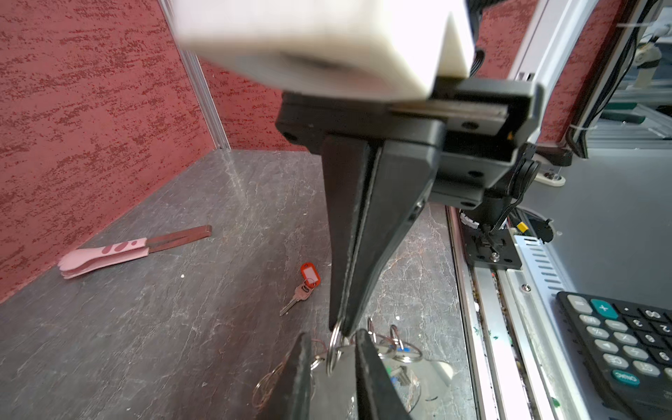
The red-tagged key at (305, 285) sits thirty-five centimetres from the camera.
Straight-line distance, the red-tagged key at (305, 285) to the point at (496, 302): twenty-six centimetres.
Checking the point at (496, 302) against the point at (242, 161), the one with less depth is the point at (496, 302).
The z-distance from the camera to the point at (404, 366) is twenty-six centimetres.
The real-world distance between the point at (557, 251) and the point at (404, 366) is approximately thirty centimetres.
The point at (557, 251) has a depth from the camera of thirty-six centimetres.
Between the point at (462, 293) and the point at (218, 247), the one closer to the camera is the point at (462, 293).
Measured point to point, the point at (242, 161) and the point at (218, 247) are thirty-four centimetres apart.
